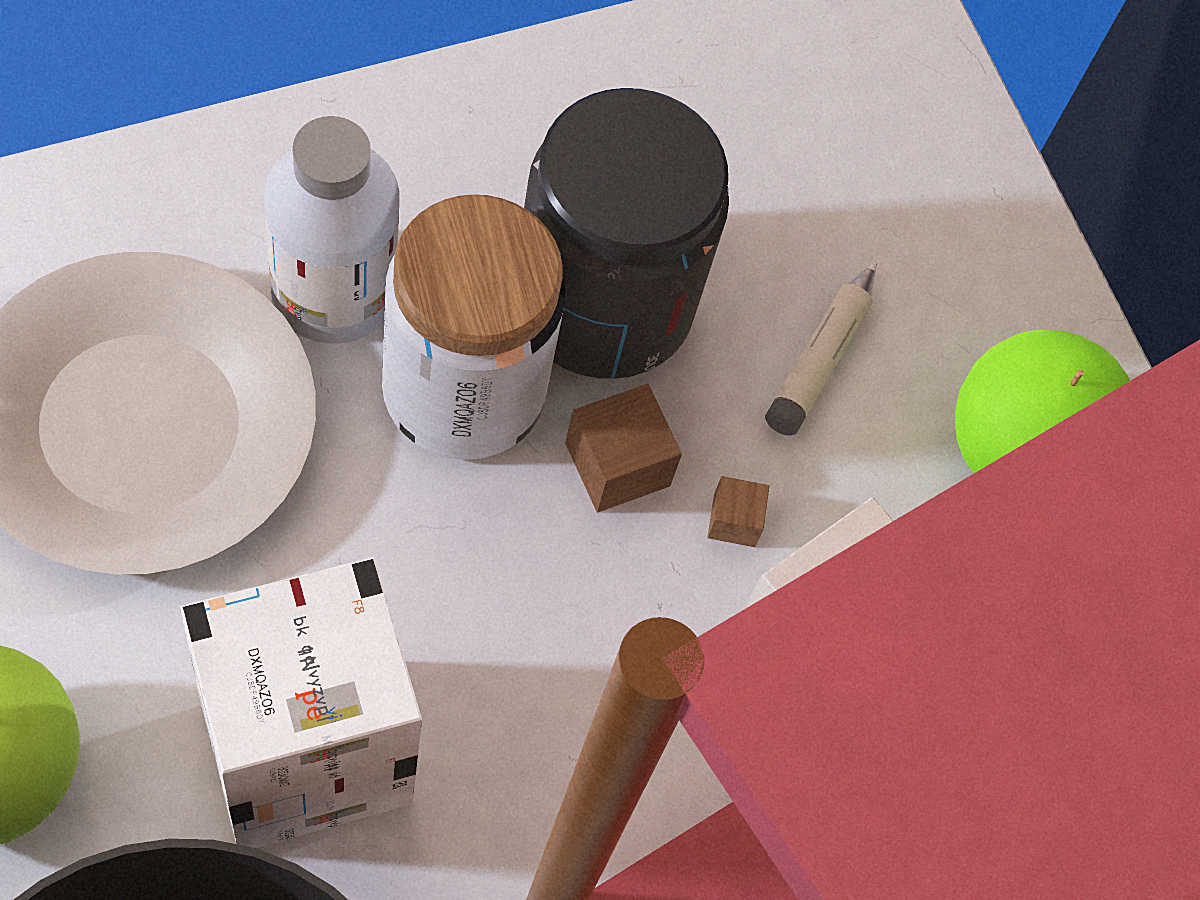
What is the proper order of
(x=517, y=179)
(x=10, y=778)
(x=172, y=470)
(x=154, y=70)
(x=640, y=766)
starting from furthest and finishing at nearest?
(x=154, y=70) > (x=517, y=179) > (x=172, y=470) > (x=10, y=778) > (x=640, y=766)

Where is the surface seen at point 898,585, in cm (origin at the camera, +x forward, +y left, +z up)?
(52.1, -7.5, -3.4)

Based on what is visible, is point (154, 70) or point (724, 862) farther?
point (154, 70)

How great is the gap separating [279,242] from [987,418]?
0.297 metres

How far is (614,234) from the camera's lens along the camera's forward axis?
2.629 ft

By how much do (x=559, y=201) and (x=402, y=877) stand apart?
0.268 meters

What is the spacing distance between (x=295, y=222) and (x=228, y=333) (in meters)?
0.082

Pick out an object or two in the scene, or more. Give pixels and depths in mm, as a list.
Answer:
- jar (629, 225): 804 mm
- marker (821, 354): 902 mm

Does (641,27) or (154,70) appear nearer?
(641,27)

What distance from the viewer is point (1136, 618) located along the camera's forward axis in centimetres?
52.5

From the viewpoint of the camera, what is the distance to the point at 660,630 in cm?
50.9

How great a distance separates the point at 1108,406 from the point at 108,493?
17.83 inches

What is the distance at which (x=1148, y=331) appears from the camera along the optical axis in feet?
4.195

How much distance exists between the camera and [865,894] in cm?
48.8

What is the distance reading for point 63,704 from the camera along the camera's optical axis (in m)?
0.768

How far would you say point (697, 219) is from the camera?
808 mm

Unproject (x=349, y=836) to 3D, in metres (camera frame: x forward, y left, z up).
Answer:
(0.810, 0.097, -0.150)

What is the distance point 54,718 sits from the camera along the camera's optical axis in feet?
2.490
